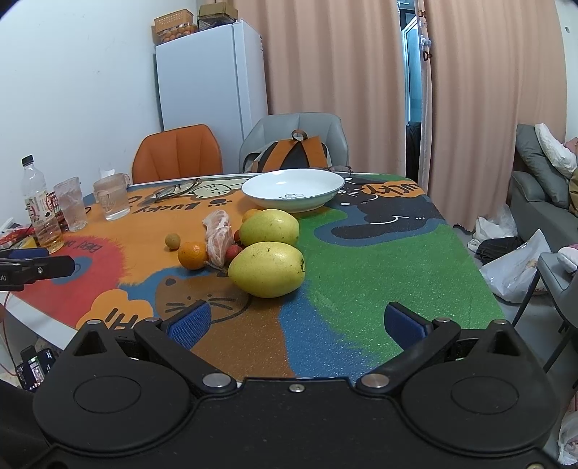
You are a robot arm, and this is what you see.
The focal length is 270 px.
Of the spot at pixel <328, 152> and the spot at pixel <99, 302>, the lower depth value goes to the spot at pixel <99, 302>.
Of the spot at pixel <171, 175> and the spot at pixel <210, 196>, the lower depth value goes to the spot at pixel <210, 196>.
The range from the camera to the spot at pixel <191, 94> is 1206 mm.
The depth of the spot at pixel <521, 255> is 1164 mm.
The spot at pixel <453, 48> appears at a camera distance of 1192 mm.
The spot at pixel <328, 152> lies at a distance from the spot at pixel <191, 94> of about 831 mm.
The estimated distance from the spot at pixel <99, 302> to the spot at pixel <171, 175> is 1123 mm.
The direct distance between the spot at pixel <210, 196> and the spot at pixel <453, 48> works out to 1755 mm.
